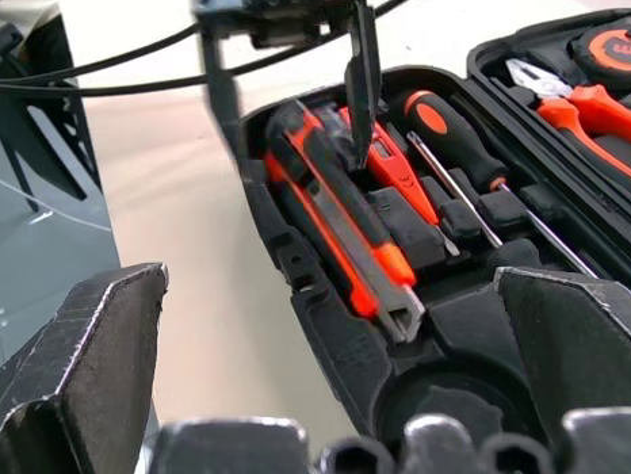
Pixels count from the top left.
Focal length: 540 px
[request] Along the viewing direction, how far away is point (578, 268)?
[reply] 22.9 centimetres
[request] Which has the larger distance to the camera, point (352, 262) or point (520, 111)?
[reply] point (520, 111)
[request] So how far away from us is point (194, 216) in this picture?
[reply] 30.1 centimetres
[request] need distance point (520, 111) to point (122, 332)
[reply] 26.6 centimetres
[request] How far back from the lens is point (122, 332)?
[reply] 7.5 centimetres
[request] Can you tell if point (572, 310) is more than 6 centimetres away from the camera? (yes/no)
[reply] yes
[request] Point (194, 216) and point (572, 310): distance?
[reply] 24.7 centimetres
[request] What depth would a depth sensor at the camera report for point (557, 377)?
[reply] 8.3 centimetres
